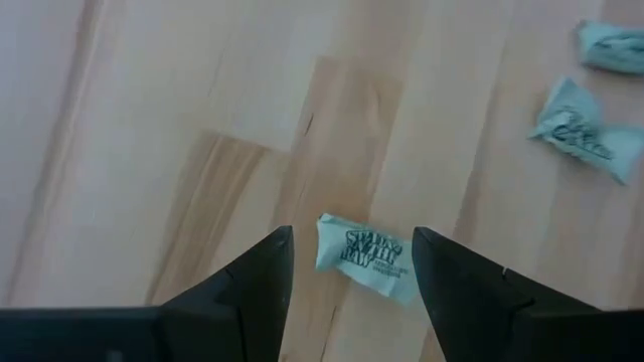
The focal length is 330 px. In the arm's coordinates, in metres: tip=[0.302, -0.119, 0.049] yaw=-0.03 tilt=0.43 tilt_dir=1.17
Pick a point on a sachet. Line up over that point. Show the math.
Sachet: at (365, 255)
Going straight down, the gripper lands at: (334, 233)
Offset right in the picture ~ 0.014 m
Offset up in the picture ~ -0.011 m
Picture right, in the arm's axes = (cos(yaw), sin(yaw)) = (cos(-0.03), sin(-0.03)) = (1.000, -0.030)
Picture up, in the arm's axes = (-sin(yaw), cos(yaw)) = (0.030, 1.000)
Move = offset right * picture right + offset up * picture up = 0.014 * (1.000, -0.030) + (-0.011) * (0.030, 1.000) = (0.014, -0.011) m
New position = tip + move = (0.302, -0.119) + (0.014, -0.011) = (0.316, -0.130) m
Distance to move = sqrt(0.014**2 + (-0.011)**2) = 0.018 m
Lined up already (within 0.02 m)? 0.018 < 0.02, so yes
